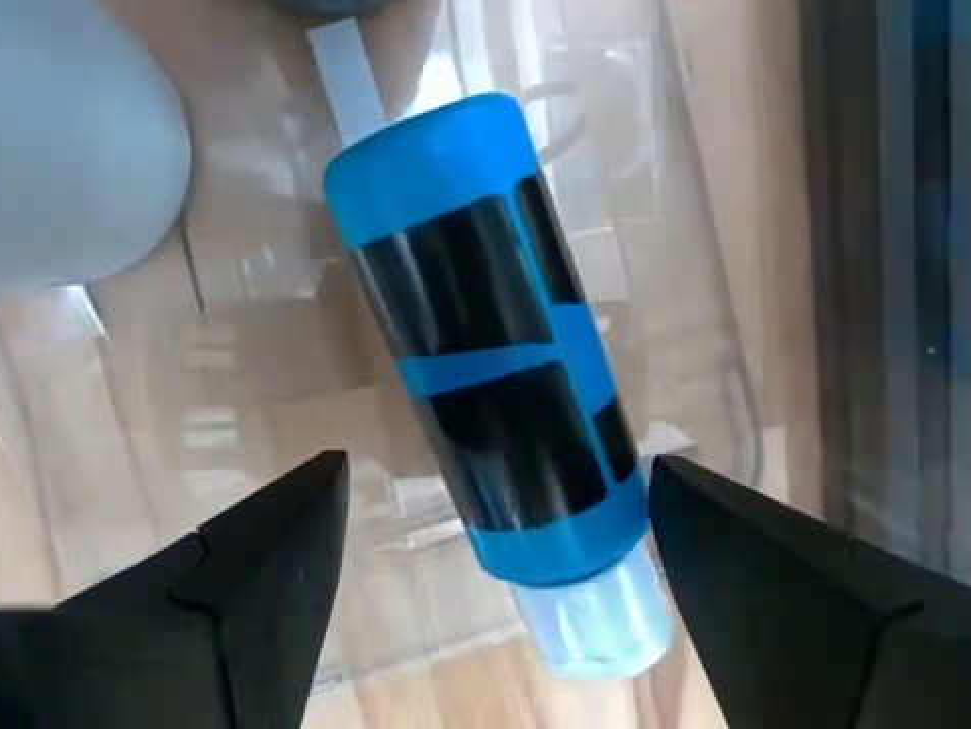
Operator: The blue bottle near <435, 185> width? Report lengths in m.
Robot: 0.028 m
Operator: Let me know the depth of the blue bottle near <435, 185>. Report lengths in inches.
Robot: 3.4 in
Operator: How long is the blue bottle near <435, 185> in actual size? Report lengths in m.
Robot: 0.087 m
